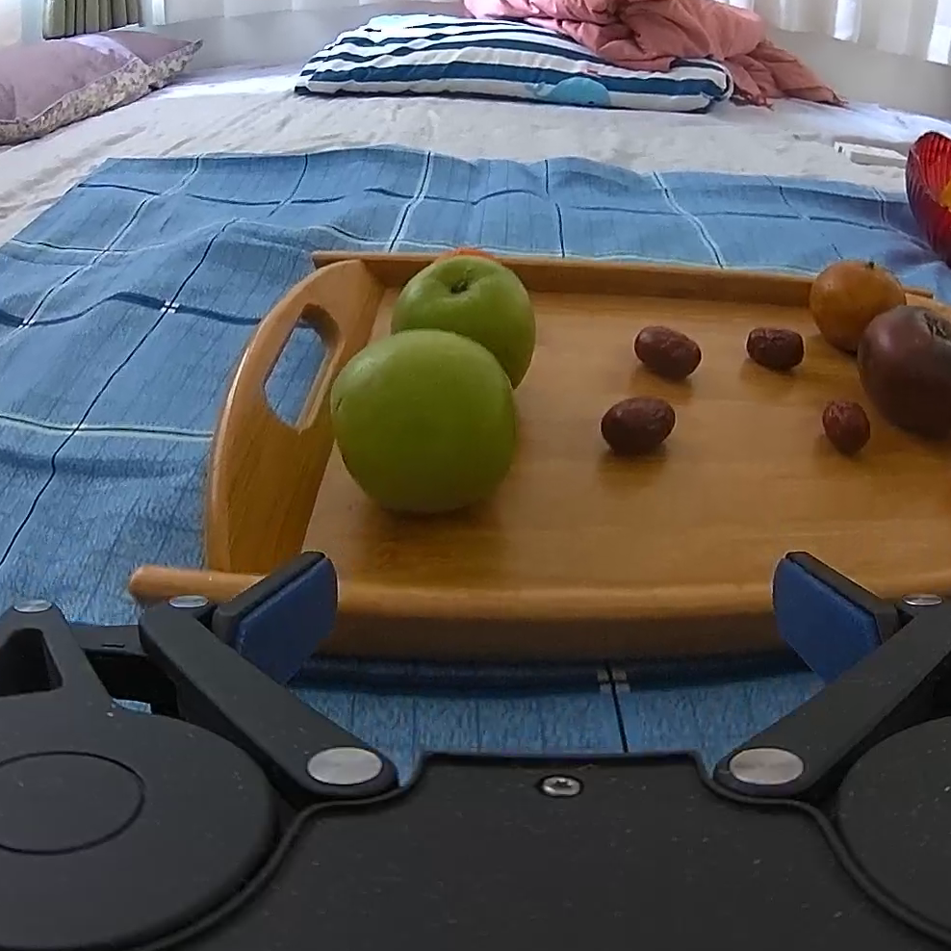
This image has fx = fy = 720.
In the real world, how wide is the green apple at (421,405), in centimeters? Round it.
6 centimeters.
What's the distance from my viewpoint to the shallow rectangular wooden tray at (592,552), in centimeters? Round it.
23 centimeters.
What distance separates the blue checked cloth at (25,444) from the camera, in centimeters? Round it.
24 centimeters.
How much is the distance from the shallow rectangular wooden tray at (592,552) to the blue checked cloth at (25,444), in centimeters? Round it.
24 centimeters.
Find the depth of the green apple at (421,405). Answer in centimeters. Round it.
22 centimeters.
